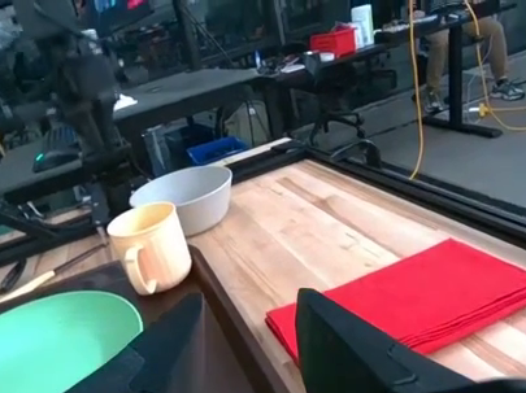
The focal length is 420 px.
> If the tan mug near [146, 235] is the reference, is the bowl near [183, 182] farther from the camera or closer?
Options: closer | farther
farther
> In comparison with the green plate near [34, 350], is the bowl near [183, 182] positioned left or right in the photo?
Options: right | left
right
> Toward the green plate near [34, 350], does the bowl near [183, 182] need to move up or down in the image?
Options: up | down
down
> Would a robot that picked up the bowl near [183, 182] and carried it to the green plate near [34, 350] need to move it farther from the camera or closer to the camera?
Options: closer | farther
closer
